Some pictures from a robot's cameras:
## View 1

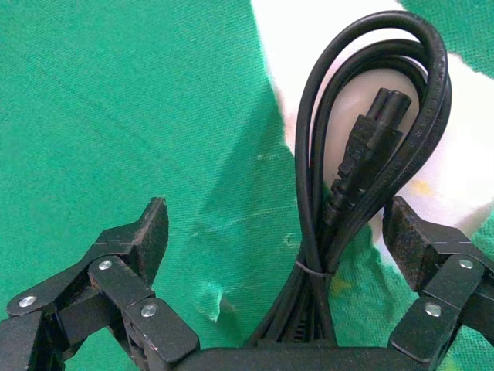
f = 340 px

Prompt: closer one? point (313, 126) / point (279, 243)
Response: point (313, 126)

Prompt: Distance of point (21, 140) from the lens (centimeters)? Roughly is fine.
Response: about 25 cm

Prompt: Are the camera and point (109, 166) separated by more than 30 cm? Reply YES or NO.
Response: NO

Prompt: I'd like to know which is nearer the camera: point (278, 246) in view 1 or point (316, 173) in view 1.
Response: point (316, 173) in view 1

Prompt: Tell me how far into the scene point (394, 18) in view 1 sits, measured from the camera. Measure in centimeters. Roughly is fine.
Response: about 13 cm

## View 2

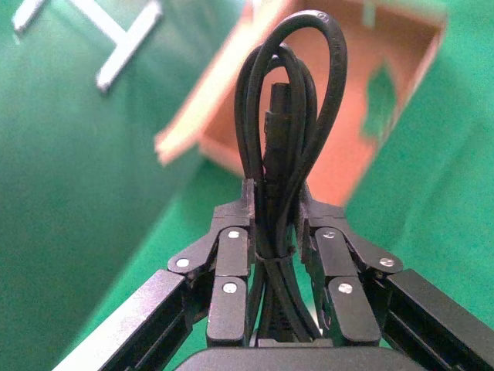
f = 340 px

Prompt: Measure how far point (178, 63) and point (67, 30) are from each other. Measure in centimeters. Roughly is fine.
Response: about 66 cm

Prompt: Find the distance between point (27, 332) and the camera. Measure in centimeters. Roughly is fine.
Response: about 125 cm

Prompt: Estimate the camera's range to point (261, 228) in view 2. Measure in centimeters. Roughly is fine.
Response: about 16 cm

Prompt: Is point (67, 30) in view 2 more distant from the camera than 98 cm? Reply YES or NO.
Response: YES

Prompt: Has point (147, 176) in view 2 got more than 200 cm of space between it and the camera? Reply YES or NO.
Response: NO

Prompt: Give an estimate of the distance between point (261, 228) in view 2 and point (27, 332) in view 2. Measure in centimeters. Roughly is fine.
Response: about 146 cm

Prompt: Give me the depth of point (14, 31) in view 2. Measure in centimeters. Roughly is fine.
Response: about 170 cm

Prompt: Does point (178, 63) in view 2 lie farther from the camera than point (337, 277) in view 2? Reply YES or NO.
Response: YES

